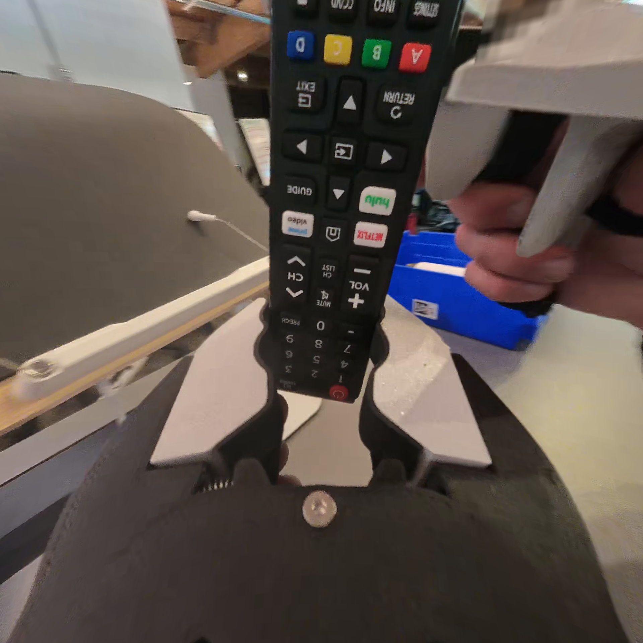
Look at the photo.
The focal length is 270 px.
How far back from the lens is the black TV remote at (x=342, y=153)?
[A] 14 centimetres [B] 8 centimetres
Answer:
[B]
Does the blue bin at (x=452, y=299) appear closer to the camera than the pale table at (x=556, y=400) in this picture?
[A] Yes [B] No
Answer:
[B]
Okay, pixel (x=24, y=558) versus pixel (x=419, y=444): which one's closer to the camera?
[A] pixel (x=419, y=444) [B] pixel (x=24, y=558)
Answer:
[A]
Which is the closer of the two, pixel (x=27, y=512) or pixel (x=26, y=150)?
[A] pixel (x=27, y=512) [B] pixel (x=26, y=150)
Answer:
[B]
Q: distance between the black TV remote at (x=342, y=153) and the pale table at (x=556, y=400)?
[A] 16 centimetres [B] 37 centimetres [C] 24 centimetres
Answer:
[B]
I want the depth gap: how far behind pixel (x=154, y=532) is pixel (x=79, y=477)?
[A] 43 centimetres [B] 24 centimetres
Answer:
[B]
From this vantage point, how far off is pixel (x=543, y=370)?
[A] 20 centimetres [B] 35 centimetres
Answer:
[B]
